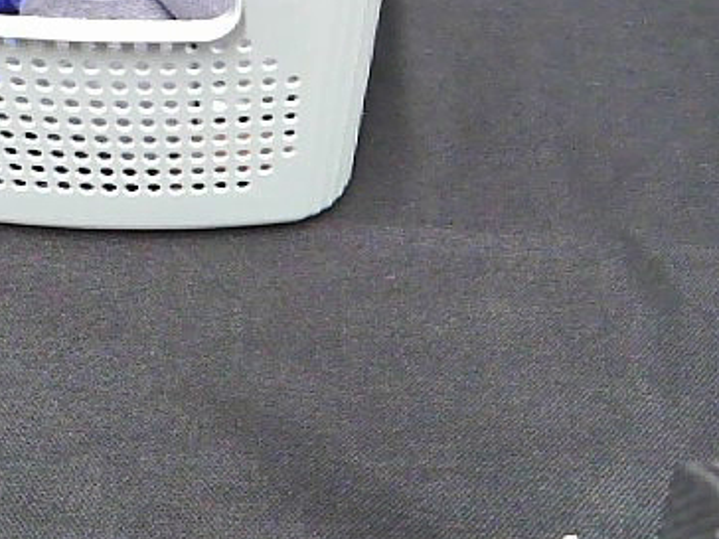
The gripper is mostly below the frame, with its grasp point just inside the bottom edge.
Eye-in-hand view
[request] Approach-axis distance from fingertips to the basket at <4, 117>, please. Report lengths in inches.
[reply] 12.0 in more.
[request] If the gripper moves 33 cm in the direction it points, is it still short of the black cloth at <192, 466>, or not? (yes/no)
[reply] no
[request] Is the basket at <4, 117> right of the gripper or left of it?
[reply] From what I can see, left.
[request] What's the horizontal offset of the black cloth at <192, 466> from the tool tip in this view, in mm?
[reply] Roughly 30 mm to the left for the black cloth at <192, 466>.
